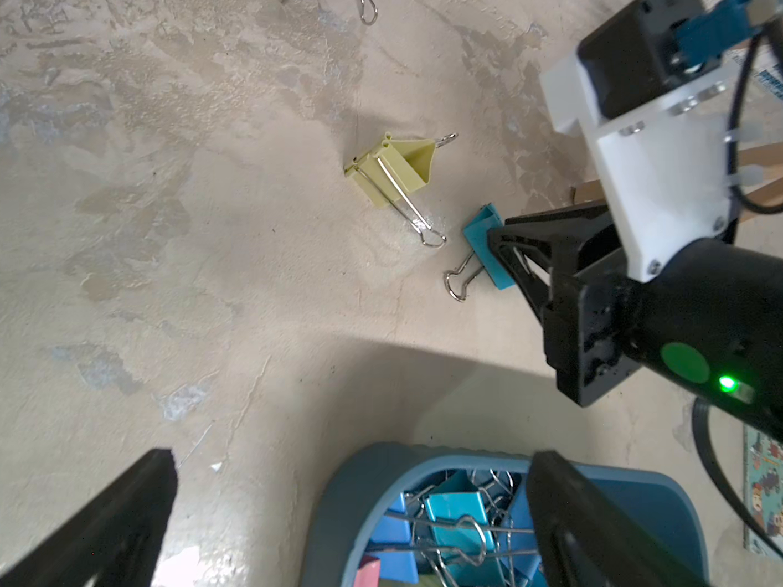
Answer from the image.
1. The yellow binder clip near (392, 170) closer than 20 centimeters to the fingertips? (yes/no)
Yes.
